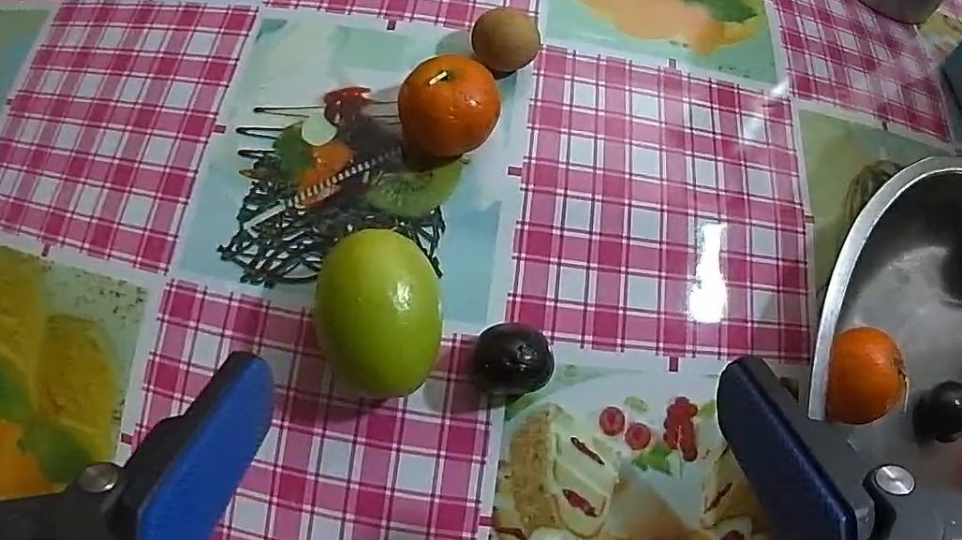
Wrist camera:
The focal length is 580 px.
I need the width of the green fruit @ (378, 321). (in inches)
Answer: Approx. 1.4 inches.
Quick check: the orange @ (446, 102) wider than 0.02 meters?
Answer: Yep.
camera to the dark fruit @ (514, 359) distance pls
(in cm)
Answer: Approx. 16.5 centimeters.
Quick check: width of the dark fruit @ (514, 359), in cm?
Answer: Approx. 2.4 centimeters.
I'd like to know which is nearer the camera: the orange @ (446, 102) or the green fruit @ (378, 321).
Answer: The green fruit.
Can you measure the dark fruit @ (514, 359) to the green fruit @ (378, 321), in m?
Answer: Approx. 0.042 meters.
